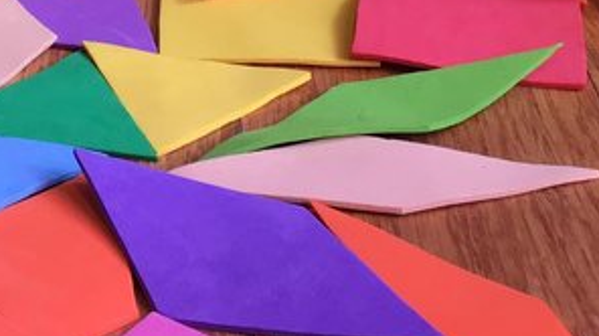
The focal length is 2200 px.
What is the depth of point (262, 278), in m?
0.599
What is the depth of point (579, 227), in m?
0.622
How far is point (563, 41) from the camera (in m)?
0.711
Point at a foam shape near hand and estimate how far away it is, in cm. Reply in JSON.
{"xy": [381, 173], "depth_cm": 64.4}
